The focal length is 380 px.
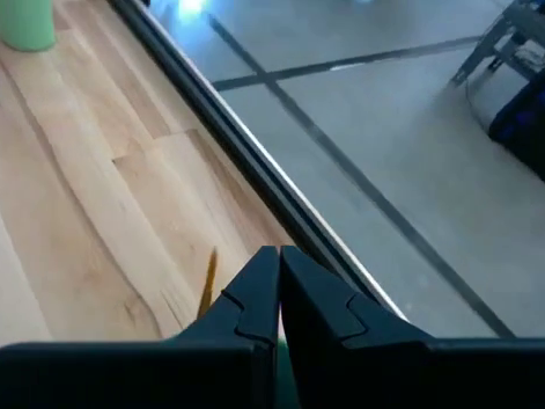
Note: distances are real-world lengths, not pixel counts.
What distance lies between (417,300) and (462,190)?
30.70 inches

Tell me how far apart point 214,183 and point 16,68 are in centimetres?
21.2

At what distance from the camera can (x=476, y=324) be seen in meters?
1.453

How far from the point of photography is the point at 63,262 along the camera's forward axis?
0.243 metres

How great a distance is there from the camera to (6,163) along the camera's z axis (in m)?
0.269

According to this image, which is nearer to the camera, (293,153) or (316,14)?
(293,153)

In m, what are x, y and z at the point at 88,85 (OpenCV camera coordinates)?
(-0.174, -0.113, 0.344)

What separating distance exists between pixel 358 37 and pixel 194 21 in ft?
3.752

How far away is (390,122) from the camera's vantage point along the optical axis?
209.5cm

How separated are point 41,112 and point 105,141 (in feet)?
0.199

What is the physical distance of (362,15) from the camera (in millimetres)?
2819

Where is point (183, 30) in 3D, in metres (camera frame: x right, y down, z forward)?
(-0.479, -0.932, 1.977)

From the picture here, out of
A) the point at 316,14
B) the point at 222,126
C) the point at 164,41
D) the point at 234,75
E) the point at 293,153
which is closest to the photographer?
the point at 222,126

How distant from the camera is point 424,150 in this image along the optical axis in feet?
6.680

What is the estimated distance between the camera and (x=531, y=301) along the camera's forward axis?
162.2 centimetres

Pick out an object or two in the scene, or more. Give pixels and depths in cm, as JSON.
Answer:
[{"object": "thin brush", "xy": [208, 283], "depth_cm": 26.6}]

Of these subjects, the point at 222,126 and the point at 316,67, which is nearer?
the point at 222,126

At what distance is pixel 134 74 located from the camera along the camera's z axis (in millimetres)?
372
